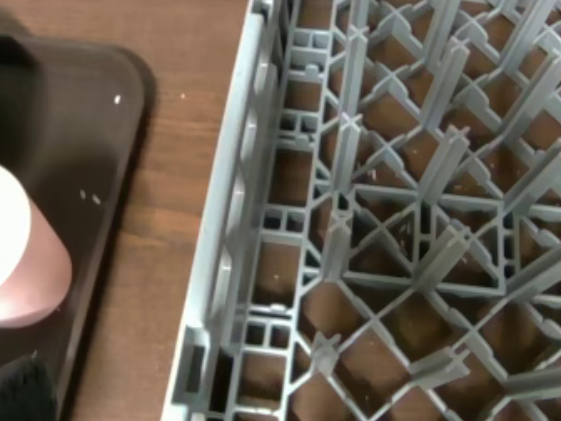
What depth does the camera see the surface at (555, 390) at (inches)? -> 10.2 inches
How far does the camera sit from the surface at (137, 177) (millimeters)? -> 353 millimeters
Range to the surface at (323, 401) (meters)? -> 0.295 meters
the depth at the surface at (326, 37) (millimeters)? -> 372 millimeters
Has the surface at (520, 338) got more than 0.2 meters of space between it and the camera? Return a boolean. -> true
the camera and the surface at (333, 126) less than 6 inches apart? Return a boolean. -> false
